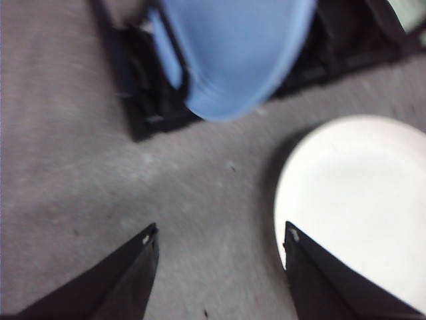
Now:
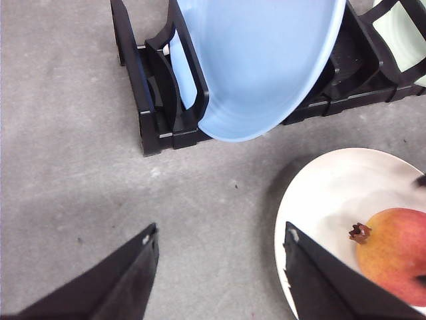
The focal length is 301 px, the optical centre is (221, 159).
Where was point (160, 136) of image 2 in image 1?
[149, 120]
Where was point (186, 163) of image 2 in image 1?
[179, 147]
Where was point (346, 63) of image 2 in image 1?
[341, 26]
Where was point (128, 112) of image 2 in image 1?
[114, 97]
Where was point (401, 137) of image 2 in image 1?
[408, 103]
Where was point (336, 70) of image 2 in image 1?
[331, 34]
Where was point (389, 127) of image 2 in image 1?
[394, 92]
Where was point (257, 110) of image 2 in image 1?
[246, 85]
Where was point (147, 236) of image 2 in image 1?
on the gripper
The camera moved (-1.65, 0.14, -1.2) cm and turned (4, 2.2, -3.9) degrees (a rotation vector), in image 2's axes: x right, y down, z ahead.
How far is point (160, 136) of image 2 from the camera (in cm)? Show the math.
Match in image 1: (149, 120)
Lens distortion: small
With the camera's turn undone = (149, 120) rotated by (-4, -2.2, 3.9) degrees = (139, 136)
Parallax in x = 139 - 160 = -21 px
Pixels from centre = 139 - 221 = -82 px
Depth = (focal length × move right - pixels from centre × move ahead) / parallax = (301 × (-1.65) - (-82) × (-1.2)) / (-21) = (-496.65 - 98.4) / (-21) = -595.05 / (-21) = 28.3 cm
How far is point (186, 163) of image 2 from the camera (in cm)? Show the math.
Match in image 1: (179, 147)
Lens distortion: small
With the camera's turn undone = (179, 147) rotated by (-4, -2.2, 3.9) degrees = (167, 165)
Parallax in x = 167 - 186 = -19 px
Pixels from centre = 167 - 221 = -54 px
Depth = (focal length × move right - pixels from centre × move ahead) / parallax = (301 × (-1.65) - (-54) × (-1.2)) / (-19) = (-496.65 - 64.8) / (-19) = -561.45 / (-19) = 29.6 cm
